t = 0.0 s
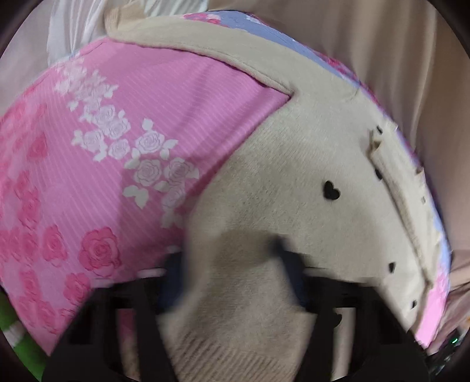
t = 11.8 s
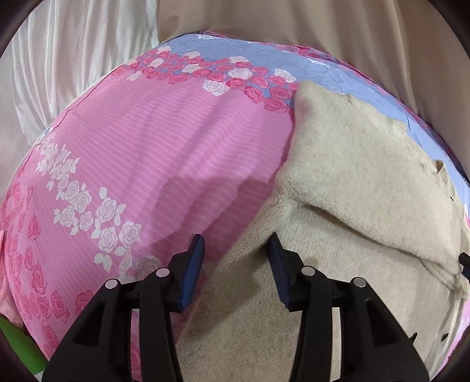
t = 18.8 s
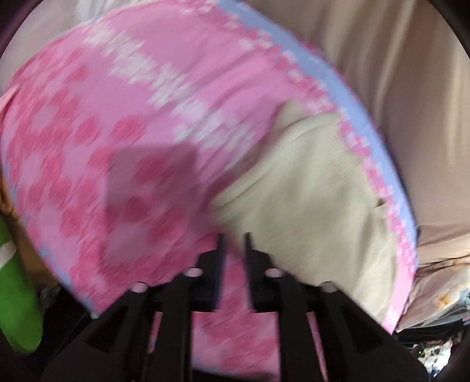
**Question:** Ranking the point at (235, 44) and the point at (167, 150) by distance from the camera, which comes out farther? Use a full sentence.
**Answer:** Given the point at (235, 44) and the point at (167, 150), the farther one from the lens is the point at (235, 44).

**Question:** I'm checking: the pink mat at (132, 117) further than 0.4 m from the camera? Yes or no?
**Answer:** no

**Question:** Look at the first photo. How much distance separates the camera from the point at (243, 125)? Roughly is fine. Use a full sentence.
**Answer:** The point at (243, 125) lies at roughly 0.16 m from the camera.

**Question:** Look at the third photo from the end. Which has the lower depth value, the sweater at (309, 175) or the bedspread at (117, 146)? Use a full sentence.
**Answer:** Between the bedspread at (117, 146) and the sweater at (309, 175), the nearer to the camera turns out to be the bedspread.

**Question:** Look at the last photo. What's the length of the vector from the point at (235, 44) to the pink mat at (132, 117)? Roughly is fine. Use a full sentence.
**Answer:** The point at (235, 44) and the pink mat at (132, 117) sit about 0.24 m from each other.

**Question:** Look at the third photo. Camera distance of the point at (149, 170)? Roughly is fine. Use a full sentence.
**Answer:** The depth of the point at (149, 170) is 0.16 m.

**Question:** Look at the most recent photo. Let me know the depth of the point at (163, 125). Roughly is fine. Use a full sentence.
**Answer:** The point at (163, 125) is at a depth of 0.18 m.

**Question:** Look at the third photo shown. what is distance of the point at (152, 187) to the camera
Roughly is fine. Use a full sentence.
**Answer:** The camera's distance to the point at (152, 187) comes out to 0.16 m.

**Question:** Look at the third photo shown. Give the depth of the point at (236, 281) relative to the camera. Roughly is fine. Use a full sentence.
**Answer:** In camera coordinates, the point at (236, 281) has a depth of 0.18 m.

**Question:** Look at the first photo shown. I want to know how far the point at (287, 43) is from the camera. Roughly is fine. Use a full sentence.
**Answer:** Seen from the camera, the point at (287, 43) lies at a depth of 0.29 m.

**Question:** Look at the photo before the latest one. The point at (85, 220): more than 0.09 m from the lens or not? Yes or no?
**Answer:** yes

